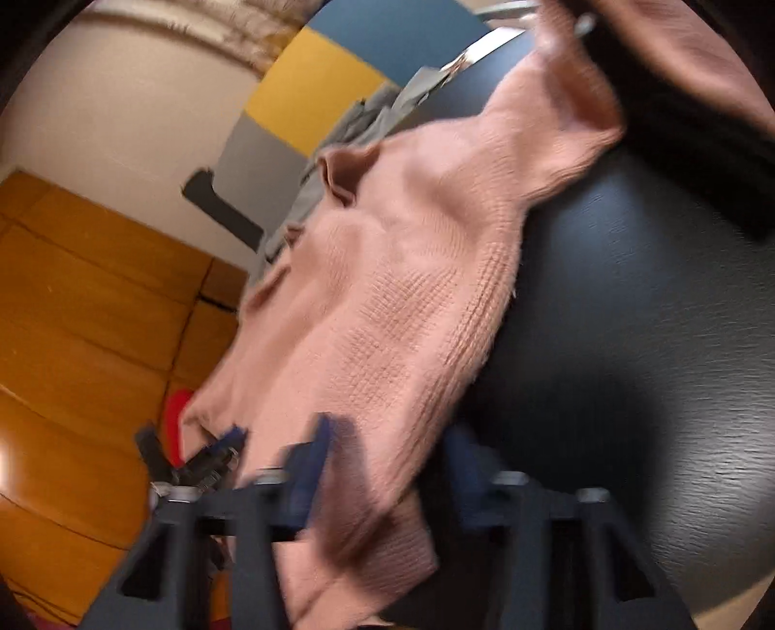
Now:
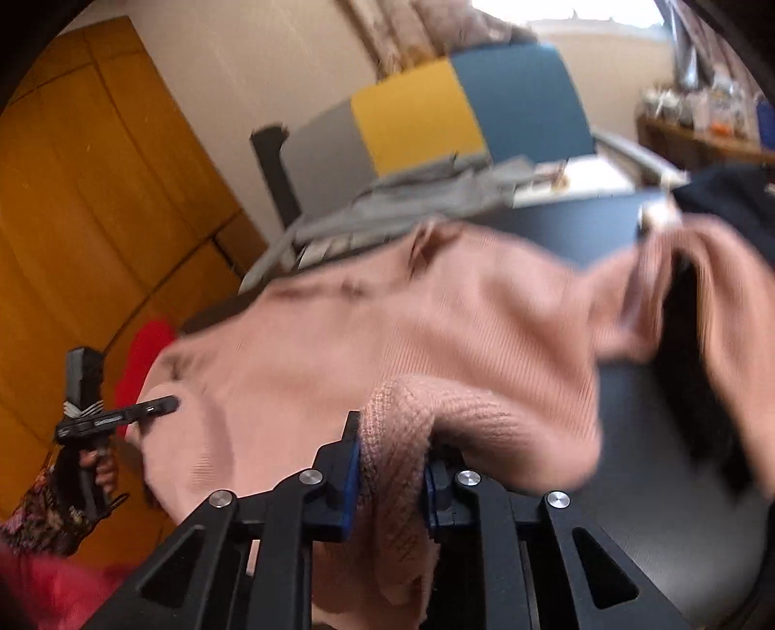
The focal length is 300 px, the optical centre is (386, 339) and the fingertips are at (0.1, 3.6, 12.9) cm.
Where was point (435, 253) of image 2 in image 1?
[359, 178]
